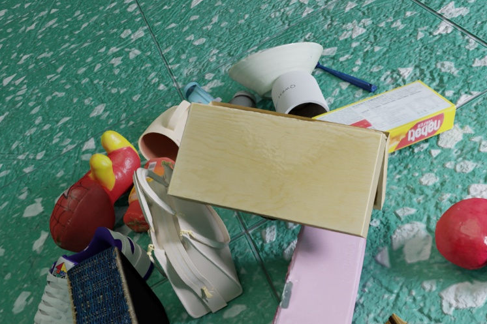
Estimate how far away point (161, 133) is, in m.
1.032
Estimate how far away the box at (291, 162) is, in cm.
76.7
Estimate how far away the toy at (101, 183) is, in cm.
99.8
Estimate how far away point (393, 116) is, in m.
0.859
